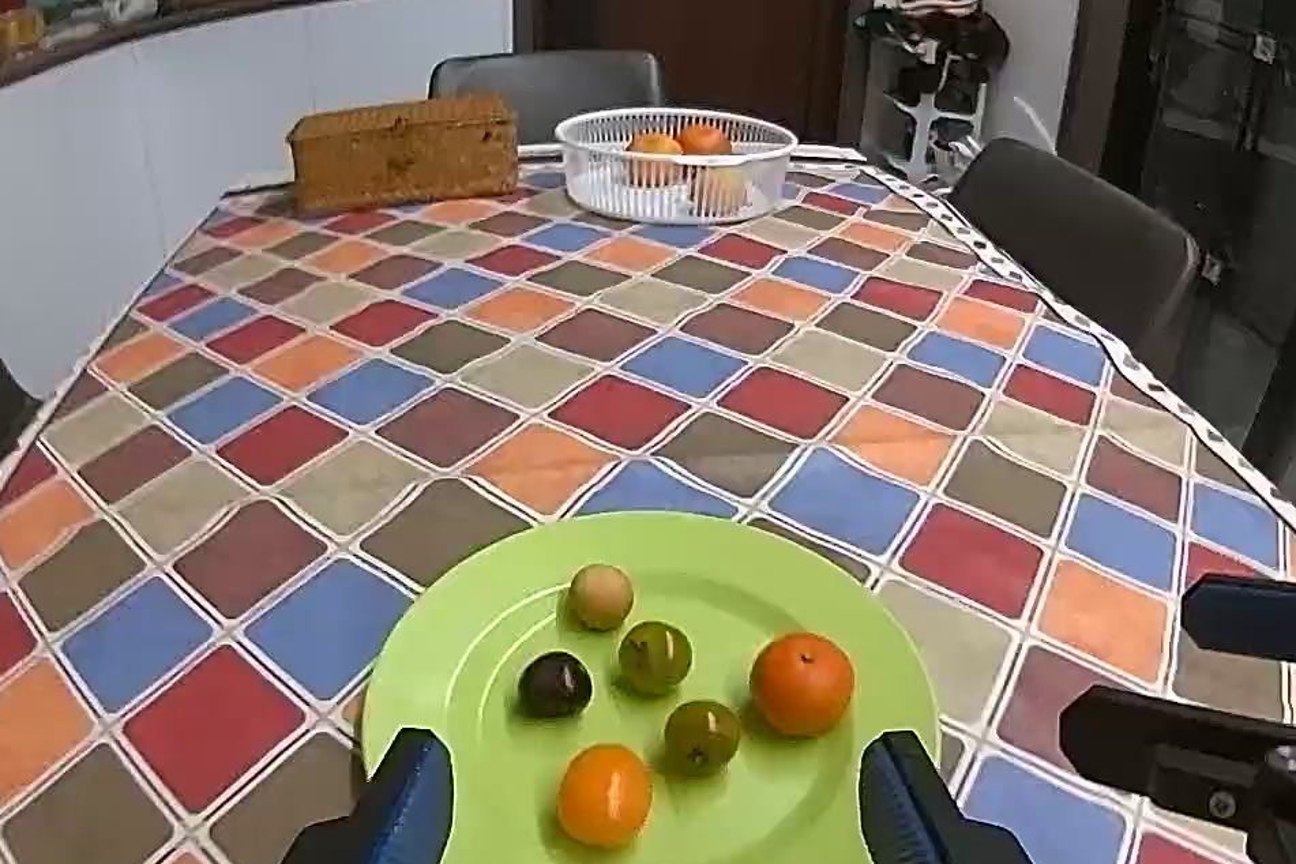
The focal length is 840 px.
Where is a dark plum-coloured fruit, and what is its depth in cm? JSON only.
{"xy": [555, 686], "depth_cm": 30.9}
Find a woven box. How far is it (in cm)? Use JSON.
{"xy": [410, 150], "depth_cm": 81.6}
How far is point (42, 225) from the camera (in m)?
1.120
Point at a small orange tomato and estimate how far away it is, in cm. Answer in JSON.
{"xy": [608, 784], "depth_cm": 26.9}
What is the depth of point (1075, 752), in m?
0.140
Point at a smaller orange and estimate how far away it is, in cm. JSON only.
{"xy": [804, 679], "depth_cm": 30.4}
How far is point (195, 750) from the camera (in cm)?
30.2
